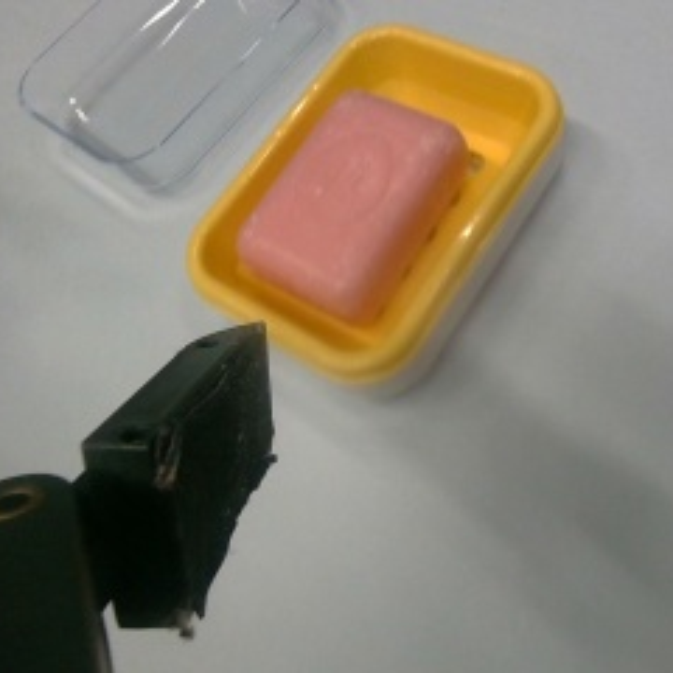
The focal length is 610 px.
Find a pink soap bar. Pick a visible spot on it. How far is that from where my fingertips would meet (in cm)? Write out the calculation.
Where the fingertips would meet: at (476, 371), depth ≈ 11.2 cm
Pink soap bar: at (357, 203), depth ≈ 20.1 cm
Ahead = object depth − fingertip depth = 20.1 − 11.2 = 8.9 cm
Right of the fingertips ≈ -3.2 cm
Down from the fingertips ≈ -5.0 cm
Total distance = √(ahead² + right² + down²) = √(8.9² + (-3.2)² + (-5.0)²) = 10.7 cm
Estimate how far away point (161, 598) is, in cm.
7.0
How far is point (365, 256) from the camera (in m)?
0.20
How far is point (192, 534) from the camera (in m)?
0.07
